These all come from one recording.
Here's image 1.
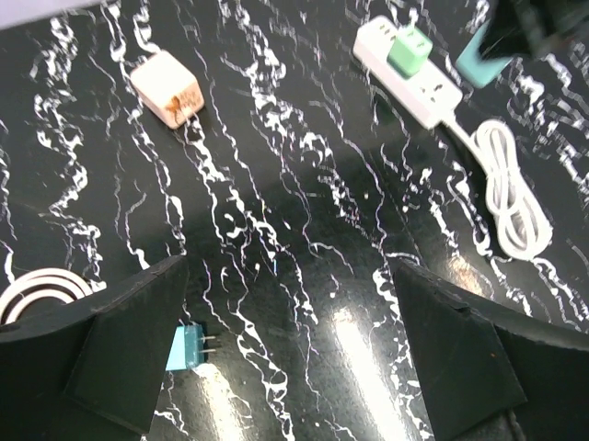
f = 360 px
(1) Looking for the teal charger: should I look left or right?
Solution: right
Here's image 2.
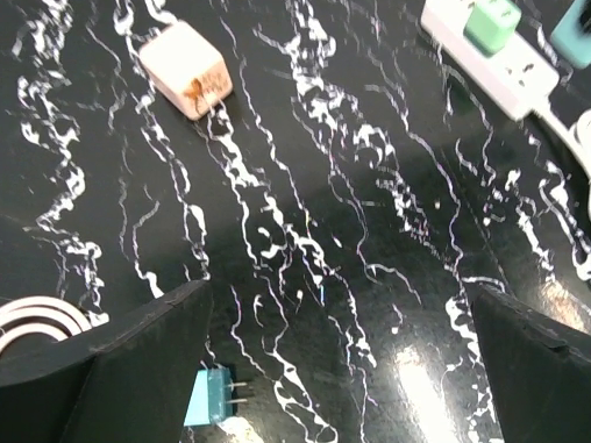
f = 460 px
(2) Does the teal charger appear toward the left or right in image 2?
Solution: right
